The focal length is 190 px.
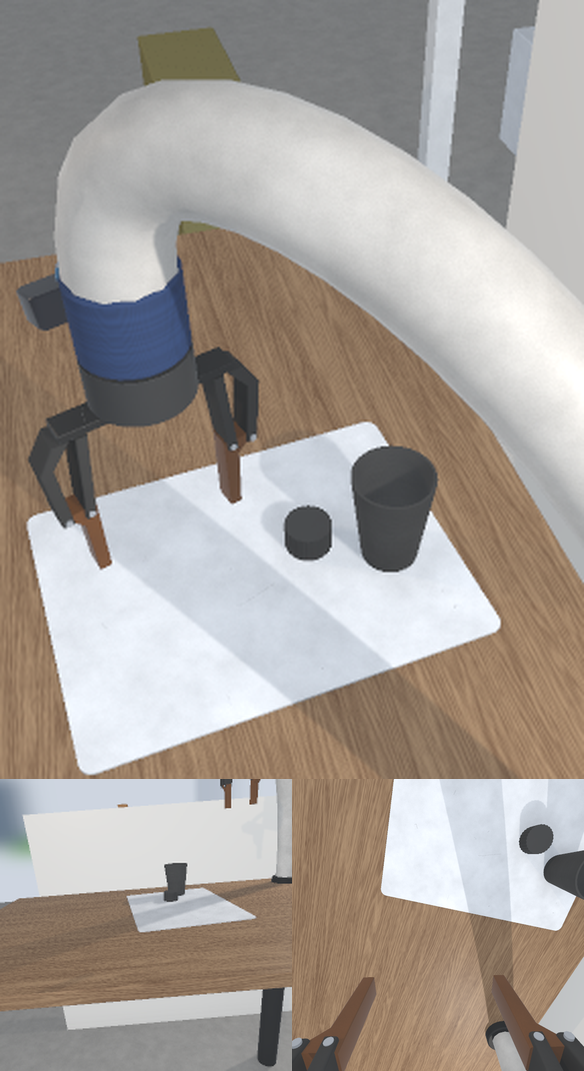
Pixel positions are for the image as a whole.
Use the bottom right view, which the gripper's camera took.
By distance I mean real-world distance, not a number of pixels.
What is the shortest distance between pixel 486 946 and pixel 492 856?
0.196 meters

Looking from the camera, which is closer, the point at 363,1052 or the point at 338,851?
the point at 338,851

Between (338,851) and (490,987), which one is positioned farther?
(490,987)

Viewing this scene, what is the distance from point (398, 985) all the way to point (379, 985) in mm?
47

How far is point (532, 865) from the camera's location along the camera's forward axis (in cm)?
38.0

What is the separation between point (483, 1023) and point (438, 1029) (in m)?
0.126

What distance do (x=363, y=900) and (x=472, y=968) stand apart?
0.291 m

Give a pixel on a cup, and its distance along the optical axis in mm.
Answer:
(566, 872), 304 mm

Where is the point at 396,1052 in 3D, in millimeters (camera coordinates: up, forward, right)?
(-370, 555, -120)

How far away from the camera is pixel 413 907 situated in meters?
0.405

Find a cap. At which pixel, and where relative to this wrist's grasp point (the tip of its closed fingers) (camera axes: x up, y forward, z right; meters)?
[536,839], offset (0.196, 0.188, 0.175)

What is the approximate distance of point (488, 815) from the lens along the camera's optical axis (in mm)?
346

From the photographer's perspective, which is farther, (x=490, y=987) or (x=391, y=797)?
(x=490, y=987)

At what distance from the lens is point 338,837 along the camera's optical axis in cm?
35.4

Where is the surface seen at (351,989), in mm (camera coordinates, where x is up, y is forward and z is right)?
(-158, 473, -215)

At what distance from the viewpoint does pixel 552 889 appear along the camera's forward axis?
39.7cm

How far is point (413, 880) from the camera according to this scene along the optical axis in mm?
382

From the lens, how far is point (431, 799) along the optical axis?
33.5cm

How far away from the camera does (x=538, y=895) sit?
401 mm
